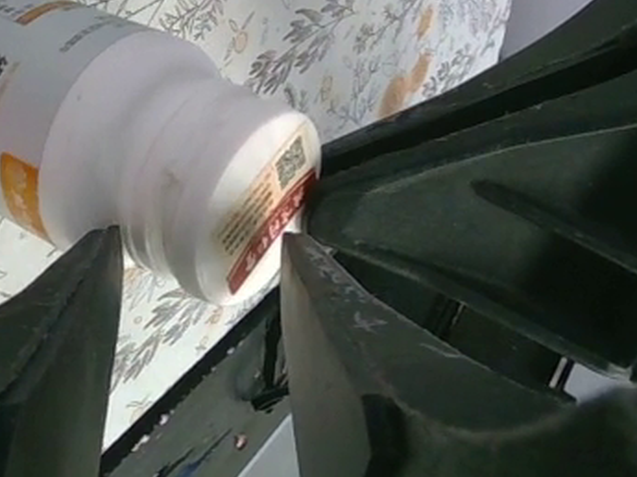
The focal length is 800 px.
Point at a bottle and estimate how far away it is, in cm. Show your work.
Location: (65, 113)
Edge pixels: (28, 229), (107, 14)
Size in the image = sqrt((107 - 28)**2 + (229 - 14)**2) = 229 px
Real size ~ 4.5 cm
Distance = focal length * real size / size in the image = 800 * 4.5 / 229 = 15.7 cm
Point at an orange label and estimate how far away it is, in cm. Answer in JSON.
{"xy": [17, 174], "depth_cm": 15.2}
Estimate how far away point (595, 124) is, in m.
0.147
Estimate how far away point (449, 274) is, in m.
0.161
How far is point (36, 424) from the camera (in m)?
0.077
